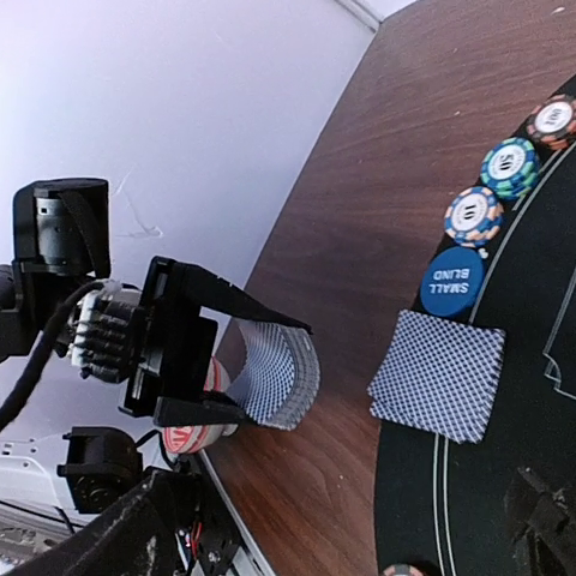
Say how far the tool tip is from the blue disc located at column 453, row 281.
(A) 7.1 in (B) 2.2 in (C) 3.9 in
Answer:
A
